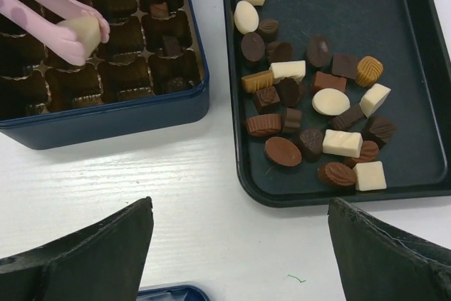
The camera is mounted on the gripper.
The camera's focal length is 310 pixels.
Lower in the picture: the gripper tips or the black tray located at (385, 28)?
the gripper tips
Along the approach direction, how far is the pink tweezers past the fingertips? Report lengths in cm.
approx. 11 cm
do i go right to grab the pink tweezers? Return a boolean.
false
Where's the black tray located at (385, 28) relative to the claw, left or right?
right
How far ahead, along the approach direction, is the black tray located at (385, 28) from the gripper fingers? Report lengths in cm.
approx. 28 cm
